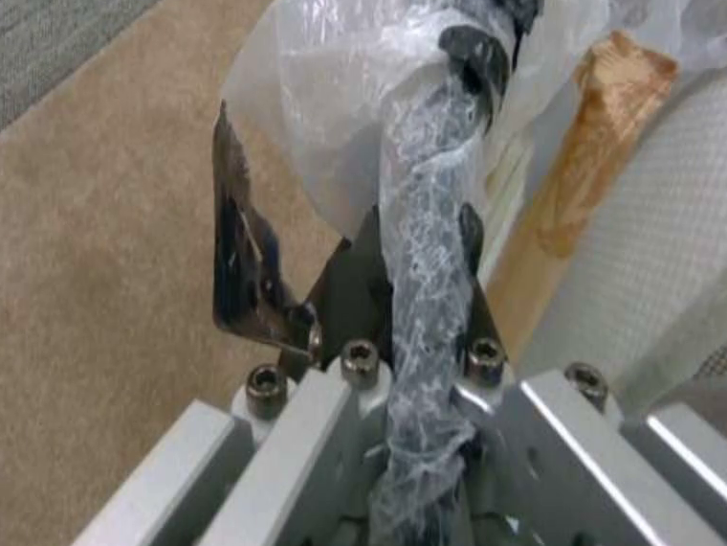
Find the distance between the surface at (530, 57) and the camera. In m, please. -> 0.131 m
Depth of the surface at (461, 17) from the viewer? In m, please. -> 0.119 m
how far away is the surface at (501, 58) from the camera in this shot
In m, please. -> 0.122 m
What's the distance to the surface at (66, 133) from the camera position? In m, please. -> 0.465 m
